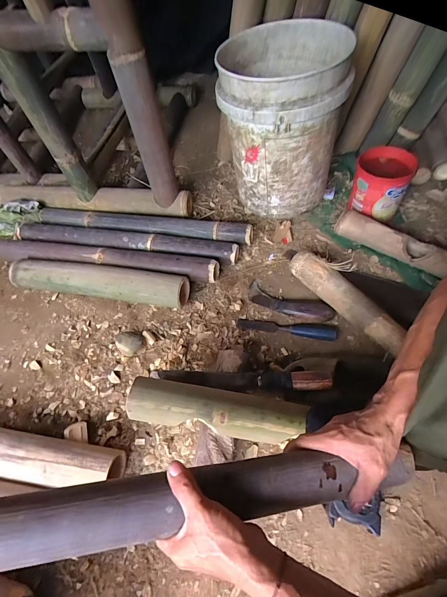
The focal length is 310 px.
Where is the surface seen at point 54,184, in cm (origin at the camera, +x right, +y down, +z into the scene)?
(-54.3, -36.6, 100.0)

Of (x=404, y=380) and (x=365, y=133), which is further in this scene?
(x=365, y=133)

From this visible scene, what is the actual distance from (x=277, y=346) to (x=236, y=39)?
753 mm

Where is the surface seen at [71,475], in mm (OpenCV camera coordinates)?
(-266, 309, 545)

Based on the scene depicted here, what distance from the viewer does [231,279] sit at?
0.839m

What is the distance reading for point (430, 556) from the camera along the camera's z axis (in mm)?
511

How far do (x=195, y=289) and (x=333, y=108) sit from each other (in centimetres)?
52.1

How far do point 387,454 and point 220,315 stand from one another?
47.5 centimetres

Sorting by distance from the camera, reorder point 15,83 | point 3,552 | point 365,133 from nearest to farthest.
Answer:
point 3,552
point 15,83
point 365,133

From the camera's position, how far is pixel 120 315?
0.801 meters

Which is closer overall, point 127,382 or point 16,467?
point 16,467

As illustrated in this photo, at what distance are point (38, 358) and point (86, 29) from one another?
0.693 meters

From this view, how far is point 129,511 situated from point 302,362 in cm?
43.5

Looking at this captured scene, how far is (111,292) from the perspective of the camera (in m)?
0.777

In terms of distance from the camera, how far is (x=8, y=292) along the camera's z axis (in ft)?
2.910

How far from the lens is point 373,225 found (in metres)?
0.803

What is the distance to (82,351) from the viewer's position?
2.471 feet

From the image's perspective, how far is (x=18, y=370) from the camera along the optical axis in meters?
0.743

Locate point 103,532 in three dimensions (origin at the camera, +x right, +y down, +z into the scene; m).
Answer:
(-0.120, 0.234, 0.312)

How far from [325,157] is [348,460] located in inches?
27.35

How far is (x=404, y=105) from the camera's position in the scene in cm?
88.7

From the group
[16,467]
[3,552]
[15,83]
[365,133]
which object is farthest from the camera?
[365,133]
